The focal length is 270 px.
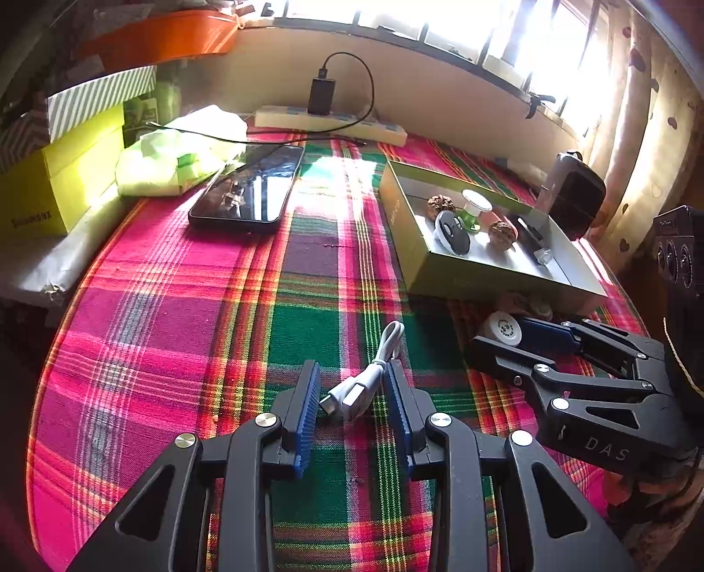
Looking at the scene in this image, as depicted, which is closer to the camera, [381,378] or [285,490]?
[285,490]

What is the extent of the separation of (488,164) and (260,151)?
0.51 metres

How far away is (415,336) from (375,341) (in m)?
0.03

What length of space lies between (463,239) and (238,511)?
0.23m

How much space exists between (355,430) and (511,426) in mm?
95

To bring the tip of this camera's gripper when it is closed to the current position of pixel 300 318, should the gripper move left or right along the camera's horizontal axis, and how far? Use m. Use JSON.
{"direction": "left", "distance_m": 0.028}

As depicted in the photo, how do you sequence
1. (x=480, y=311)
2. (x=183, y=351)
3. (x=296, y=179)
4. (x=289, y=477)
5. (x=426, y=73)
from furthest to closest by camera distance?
(x=426, y=73), (x=296, y=179), (x=480, y=311), (x=183, y=351), (x=289, y=477)

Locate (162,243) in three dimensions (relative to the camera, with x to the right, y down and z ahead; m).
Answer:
(-0.138, -0.040, 0.160)

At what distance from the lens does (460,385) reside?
141 millimetres

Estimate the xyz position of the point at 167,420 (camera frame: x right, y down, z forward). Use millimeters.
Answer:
(-84, 56, 94)

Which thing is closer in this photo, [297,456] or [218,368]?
[297,456]

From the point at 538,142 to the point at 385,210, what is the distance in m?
0.61

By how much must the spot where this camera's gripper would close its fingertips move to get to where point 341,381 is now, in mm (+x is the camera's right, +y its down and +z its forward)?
(-5, 6, -1)

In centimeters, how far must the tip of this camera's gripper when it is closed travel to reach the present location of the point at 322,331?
2.8

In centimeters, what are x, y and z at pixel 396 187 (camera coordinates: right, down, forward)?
(3.7, -9.1, 20.7)

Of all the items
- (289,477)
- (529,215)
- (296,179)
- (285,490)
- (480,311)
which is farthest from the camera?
(529,215)

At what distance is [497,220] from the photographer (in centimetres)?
25.8

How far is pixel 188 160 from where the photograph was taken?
180 millimetres

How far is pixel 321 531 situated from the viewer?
8.1 cm

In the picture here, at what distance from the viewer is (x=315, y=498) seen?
3.57 inches

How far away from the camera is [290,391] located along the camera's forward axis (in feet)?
0.31

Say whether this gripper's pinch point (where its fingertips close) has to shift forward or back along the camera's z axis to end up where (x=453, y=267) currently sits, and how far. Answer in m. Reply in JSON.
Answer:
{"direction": "forward", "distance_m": 0.031}

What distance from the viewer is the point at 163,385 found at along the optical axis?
0.10 meters

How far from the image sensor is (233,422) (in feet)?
0.34

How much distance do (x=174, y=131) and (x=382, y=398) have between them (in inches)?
10.94

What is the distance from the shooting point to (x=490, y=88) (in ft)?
1.32
